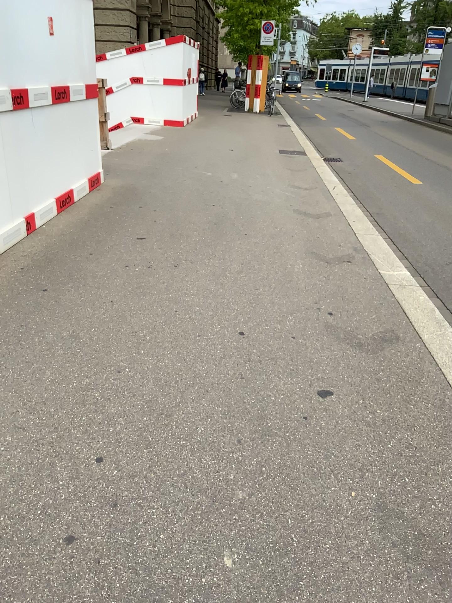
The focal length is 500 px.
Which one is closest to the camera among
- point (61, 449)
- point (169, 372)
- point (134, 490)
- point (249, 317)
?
point (134, 490)

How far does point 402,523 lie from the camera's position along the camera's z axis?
5.64ft

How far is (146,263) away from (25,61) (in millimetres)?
1944

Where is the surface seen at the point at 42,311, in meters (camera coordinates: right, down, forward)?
(-1.08, 0.07, 2.94)

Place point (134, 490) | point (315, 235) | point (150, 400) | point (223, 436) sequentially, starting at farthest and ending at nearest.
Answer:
point (315, 235), point (150, 400), point (223, 436), point (134, 490)

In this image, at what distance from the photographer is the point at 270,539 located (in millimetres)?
1613

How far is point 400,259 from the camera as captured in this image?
14.1ft

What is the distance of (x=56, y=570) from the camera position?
146 cm

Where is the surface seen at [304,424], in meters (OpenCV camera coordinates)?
(0.33, 0.54, 2.17)

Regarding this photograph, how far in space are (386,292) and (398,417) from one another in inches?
58.7

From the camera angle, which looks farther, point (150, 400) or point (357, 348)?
point (357, 348)

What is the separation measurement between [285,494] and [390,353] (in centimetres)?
128

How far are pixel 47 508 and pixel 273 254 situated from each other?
2845 mm

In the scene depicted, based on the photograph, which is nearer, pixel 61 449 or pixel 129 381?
pixel 61 449

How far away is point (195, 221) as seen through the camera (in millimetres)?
4762

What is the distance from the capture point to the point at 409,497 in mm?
1829

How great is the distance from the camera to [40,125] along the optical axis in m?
4.24

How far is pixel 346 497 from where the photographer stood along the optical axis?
181 cm

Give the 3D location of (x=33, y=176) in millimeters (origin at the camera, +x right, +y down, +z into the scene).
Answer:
(-1623, -1029, 4184)

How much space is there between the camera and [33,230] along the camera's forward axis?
4172 millimetres

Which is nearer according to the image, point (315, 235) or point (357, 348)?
point (357, 348)

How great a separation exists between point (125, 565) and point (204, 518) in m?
0.30

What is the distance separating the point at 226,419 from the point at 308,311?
4.12 feet
